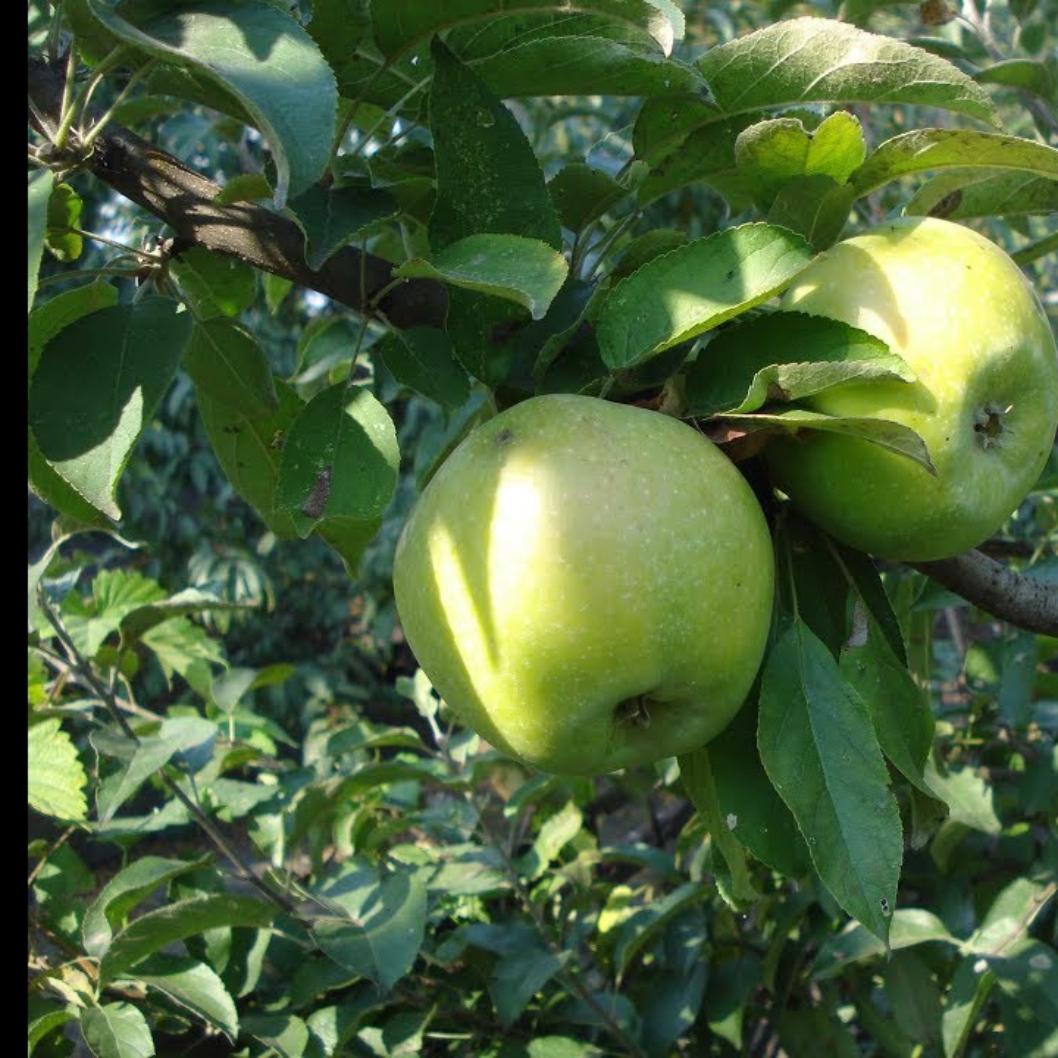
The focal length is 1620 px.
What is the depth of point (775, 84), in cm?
37.3
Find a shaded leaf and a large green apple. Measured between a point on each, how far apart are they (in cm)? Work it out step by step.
Shaded leaf: pixel (832, 772), depth ≈ 34.9 cm
Large green apple: pixel (585, 587), depth ≈ 32.4 cm
Difference in the image plane ≈ 6.5 cm
Depth difference = 34.9 - 32.4 = 2.5 cm
Total distance = √(difference in the image plane² + depth difference²) = √(6.5² + 2.5²) = 7.0 cm
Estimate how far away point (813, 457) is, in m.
0.360
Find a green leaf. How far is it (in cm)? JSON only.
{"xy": [807, 80], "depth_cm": 37.1}
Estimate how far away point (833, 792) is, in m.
0.347
